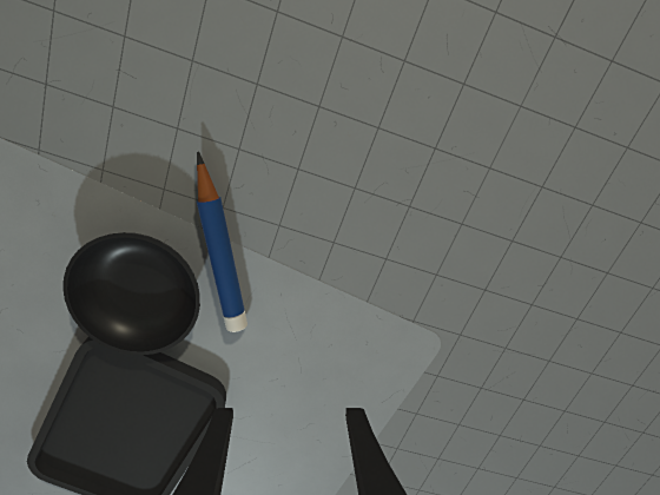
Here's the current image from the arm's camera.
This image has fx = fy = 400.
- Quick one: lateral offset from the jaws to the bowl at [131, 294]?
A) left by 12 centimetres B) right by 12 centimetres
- A
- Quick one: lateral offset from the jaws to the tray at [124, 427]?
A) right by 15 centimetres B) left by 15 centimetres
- B
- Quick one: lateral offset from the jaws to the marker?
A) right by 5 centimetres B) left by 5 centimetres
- B
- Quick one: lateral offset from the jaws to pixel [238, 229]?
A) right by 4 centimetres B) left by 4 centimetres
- B
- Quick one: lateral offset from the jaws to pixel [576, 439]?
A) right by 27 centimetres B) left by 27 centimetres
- A
